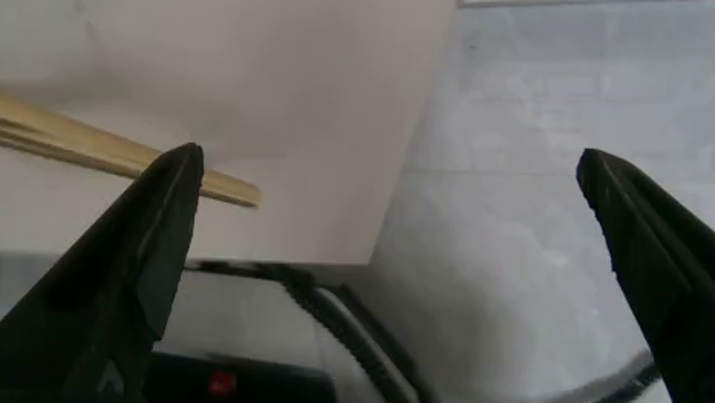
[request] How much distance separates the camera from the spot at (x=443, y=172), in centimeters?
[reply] 79.7 cm.
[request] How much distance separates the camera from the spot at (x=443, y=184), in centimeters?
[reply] 79.4 cm.
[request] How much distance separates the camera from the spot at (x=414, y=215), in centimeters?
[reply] 79.7 cm.
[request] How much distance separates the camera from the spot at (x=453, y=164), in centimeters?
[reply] 79.5 cm.
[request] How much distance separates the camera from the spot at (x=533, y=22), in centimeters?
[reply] 80.0 cm.
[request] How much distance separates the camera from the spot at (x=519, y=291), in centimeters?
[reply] 75.8 cm.
